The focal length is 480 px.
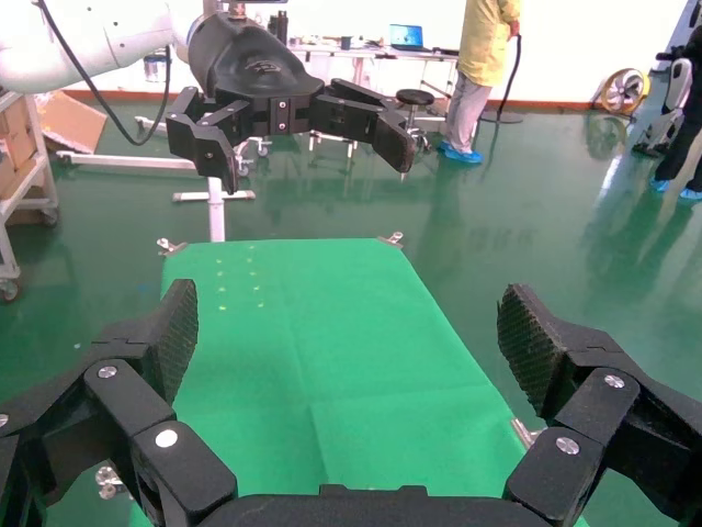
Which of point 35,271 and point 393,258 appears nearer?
point 393,258

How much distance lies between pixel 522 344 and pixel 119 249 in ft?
7.579

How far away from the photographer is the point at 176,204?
2.578m

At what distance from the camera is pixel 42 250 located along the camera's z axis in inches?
82.97

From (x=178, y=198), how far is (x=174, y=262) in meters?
1.623

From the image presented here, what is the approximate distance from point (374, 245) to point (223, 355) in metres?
0.503

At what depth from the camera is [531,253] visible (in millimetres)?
2625

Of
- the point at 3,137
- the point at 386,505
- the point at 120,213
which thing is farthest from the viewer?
the point at 120,213

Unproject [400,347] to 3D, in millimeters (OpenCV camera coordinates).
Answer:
(92, 157, 902)

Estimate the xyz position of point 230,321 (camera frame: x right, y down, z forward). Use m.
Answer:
(-0.242, 0.116, 0.947)

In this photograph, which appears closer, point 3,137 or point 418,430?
point 418,430

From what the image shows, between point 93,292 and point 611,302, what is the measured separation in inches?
90.05

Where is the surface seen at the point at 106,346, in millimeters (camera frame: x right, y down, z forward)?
(-56, 19, 106)

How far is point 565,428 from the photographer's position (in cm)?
8.9

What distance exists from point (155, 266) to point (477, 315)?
143.6 centimetres

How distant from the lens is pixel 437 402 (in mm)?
790

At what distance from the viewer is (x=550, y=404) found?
0.126 m

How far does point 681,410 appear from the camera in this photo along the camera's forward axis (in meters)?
0.098

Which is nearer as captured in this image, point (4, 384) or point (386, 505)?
point (386, 505)

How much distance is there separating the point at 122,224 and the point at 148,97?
2.224m

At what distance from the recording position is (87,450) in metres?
0.094

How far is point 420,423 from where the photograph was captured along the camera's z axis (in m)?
0.753

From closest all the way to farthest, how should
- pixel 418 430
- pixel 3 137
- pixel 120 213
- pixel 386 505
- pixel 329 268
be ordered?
pixel 386 505
pixel 418 430
pixel 329 268
pixel 3 137
pixel 120 213
